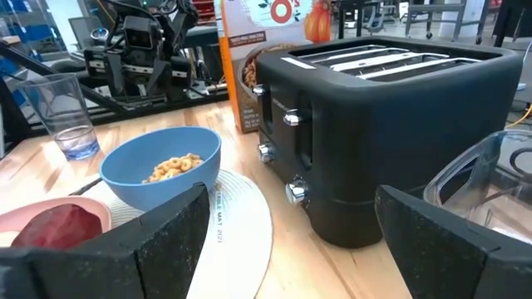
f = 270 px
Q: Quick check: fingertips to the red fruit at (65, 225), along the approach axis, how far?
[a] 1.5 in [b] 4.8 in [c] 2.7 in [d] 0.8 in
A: b
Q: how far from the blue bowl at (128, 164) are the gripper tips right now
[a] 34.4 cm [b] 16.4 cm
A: a
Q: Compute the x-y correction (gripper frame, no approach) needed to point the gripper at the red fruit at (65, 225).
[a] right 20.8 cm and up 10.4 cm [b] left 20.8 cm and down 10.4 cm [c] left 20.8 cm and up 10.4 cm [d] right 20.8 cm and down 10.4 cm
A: b
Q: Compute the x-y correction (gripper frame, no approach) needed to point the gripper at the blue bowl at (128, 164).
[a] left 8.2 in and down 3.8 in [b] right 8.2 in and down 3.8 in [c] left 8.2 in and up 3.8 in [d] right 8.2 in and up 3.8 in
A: a
